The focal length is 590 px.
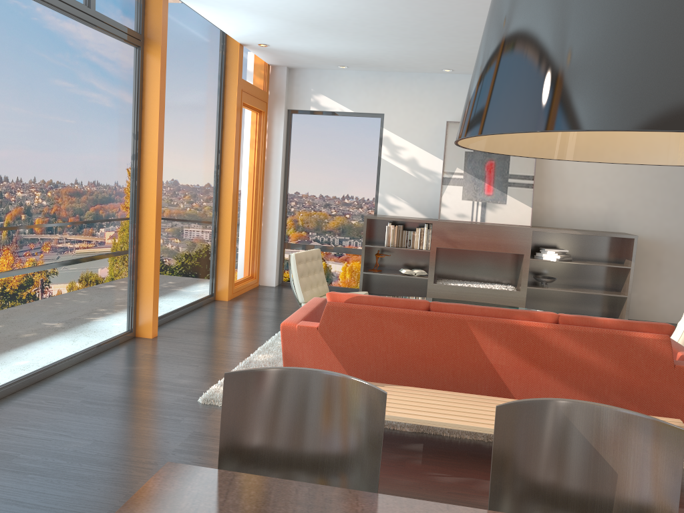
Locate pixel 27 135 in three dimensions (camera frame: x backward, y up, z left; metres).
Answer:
(-3.95, 0.77, 2.10)

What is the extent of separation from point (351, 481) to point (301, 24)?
531 centimetres

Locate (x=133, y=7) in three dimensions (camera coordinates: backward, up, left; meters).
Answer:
(-5.11, 2.10, 1.79)

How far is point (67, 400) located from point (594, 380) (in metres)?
3.34

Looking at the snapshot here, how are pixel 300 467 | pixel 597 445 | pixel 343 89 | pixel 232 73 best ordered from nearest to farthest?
pixel 597 445, pixel 300 467, pixel 232 73, pixel 343 89

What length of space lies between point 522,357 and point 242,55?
5.29 metres

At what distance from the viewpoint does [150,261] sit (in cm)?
545

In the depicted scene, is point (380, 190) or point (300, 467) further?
point (380, 190)

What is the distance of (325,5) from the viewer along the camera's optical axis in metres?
5.37

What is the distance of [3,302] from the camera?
12.7 ft

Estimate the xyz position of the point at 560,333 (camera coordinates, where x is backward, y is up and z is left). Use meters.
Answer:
(-3.46, -0.48, -1.27)

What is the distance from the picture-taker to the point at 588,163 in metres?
7.90

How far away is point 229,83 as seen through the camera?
7.16 m

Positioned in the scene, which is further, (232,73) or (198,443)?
(232,73)

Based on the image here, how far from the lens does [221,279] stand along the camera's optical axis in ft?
24.3

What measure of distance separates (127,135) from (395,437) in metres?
3.44

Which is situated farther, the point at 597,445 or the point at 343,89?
the point at 343,89

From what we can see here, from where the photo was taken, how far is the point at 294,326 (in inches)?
148

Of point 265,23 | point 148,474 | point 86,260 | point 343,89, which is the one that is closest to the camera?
point 148,474

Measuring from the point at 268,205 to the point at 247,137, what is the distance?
108 cm

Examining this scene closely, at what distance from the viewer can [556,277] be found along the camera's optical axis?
7965 mm

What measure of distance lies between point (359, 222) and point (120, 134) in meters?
4.16

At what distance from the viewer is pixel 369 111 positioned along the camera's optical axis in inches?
328
